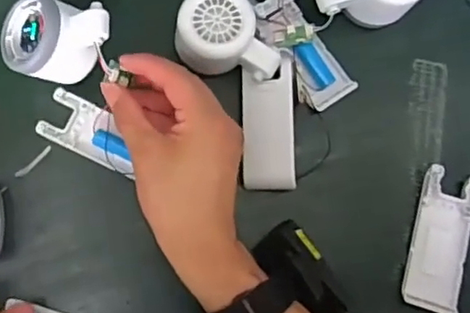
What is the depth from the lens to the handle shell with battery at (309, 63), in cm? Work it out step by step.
Edges: (269, 14), (337, 103)
True size parallel to the image plane ≈ 8.6 cm
Apparent size = √((337 - 269)² + (103 - 14)²) = 112 px
Focal length ≈ 580 px
Depth = focal length · true size / apparent size = 580 · 8.6 / 112 = 44.5 cm
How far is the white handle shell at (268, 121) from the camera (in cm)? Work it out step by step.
Edges: (273, 50), (275, 191)
True size parallel to the image plane ≈ 10.7 cm
Apparent size = √((275 - 273)² + (191 - 50)²) = 141 px
Depth = focal length · true size / apparent size = 580 · 10.7 / 141 = 44.0 cm
